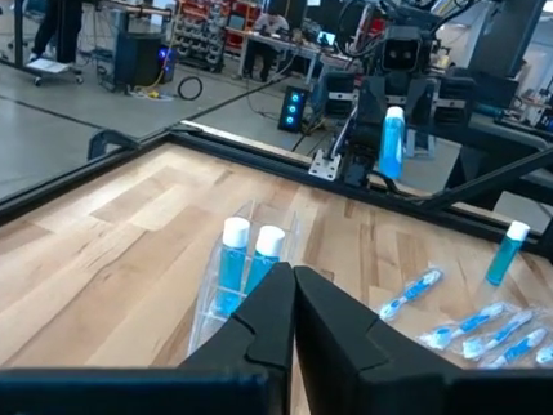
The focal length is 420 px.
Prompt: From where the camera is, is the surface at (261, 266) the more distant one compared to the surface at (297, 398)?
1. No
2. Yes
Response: 2.

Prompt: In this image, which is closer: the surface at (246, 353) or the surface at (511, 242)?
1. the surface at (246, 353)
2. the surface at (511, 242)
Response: 1.

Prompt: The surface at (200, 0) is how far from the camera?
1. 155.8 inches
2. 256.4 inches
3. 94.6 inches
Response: 1.

